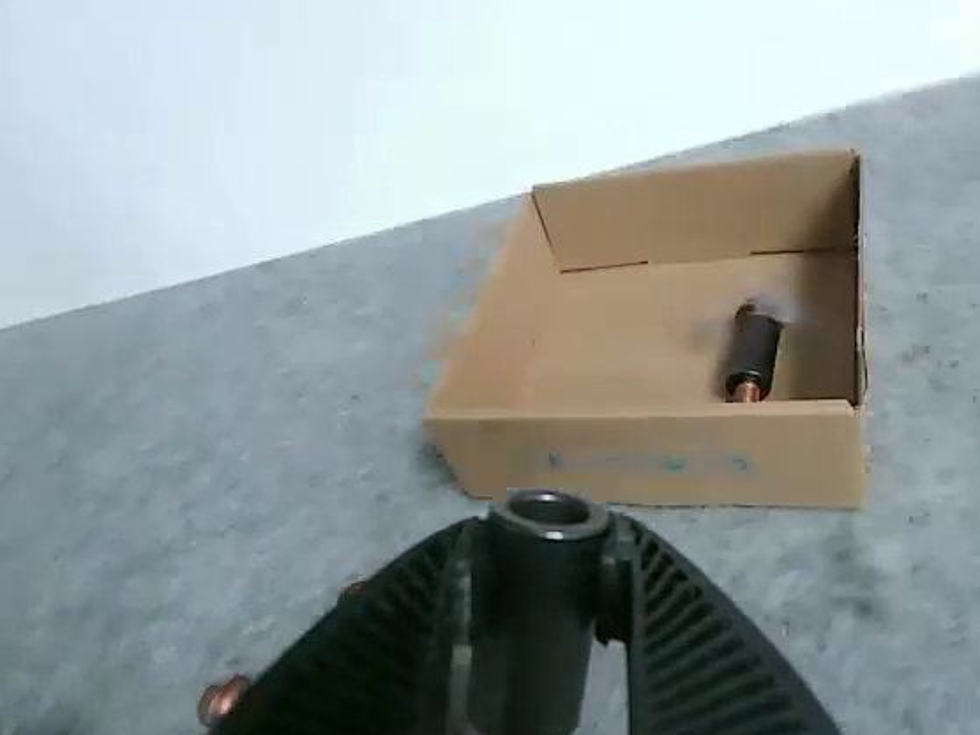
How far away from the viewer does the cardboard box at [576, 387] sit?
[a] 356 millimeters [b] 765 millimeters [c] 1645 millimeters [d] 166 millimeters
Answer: [a]
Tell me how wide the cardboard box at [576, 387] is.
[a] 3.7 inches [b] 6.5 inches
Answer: [b]
